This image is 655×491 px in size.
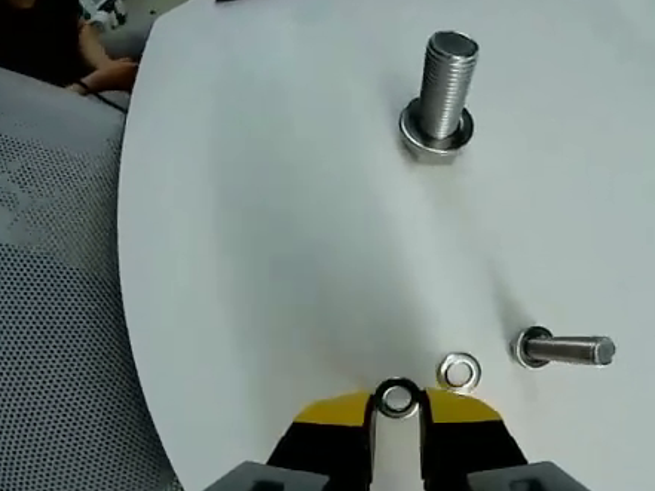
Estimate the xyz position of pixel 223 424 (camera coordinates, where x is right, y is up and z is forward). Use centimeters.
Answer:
(-6.0, -9.5, 14.3)

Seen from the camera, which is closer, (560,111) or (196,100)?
(560,111)

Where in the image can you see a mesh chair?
(6, 272)

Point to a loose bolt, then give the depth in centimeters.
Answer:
(565, 349), 8.7 centimeters

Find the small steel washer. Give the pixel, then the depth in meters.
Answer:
[397,399], 0.121 meters

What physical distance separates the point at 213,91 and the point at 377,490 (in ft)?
0.908

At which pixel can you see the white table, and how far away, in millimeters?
(275, 227), 165 millimeters

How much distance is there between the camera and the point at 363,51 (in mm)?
191

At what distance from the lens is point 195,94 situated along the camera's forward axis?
211mm

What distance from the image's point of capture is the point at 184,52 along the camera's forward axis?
0.236 meters

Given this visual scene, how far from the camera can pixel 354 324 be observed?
144 millimetres

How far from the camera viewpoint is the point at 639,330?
108 millimetres

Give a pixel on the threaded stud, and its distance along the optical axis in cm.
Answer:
[441, 92], 11.2 cm

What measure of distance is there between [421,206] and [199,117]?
6.57 inches

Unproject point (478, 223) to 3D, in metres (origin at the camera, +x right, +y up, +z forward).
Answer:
(0.076, 0.012, 0.145)

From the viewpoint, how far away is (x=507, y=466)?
5.4 centimetres

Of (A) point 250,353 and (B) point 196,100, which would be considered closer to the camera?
(A) point 250,353

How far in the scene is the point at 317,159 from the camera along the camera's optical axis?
0.563ft

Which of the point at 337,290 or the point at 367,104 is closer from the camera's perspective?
the point at 337,290

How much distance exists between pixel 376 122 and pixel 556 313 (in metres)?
0.146

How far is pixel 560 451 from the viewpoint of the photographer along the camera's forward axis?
10.3cm

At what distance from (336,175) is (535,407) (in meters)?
0.162
